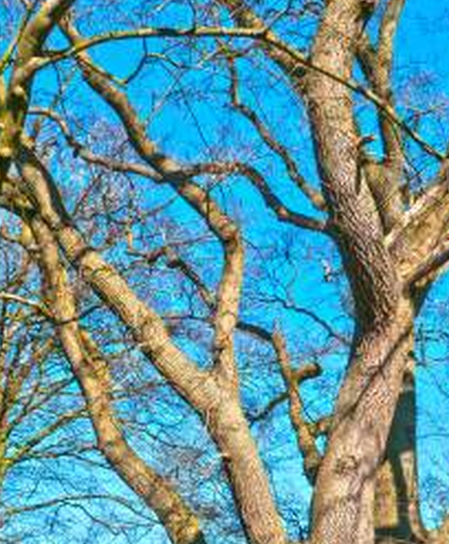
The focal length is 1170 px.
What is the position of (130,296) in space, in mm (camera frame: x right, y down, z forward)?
(-853, 227, 10715)

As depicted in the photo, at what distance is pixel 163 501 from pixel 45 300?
2.20 m

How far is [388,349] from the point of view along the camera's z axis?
10380 mm

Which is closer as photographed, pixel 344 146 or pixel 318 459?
pixel 344 146

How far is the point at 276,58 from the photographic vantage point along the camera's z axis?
367 inches

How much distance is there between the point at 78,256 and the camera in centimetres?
1049

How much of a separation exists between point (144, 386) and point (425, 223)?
3.62 metres

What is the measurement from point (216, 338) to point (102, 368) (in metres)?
1.12

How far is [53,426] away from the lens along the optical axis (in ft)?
43.3

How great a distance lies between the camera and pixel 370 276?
10.1 m

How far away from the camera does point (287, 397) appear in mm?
12434

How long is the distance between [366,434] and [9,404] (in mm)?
4307

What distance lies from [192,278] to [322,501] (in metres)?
2.97

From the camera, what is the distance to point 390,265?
1010 cm

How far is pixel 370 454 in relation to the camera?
10261 mm

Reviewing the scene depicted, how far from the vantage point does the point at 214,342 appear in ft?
36.6

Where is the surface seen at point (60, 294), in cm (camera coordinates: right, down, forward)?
(-149, 21, 1064)

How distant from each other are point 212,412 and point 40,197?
2.46 metres

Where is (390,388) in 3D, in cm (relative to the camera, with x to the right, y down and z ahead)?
(149, 105, 1043)
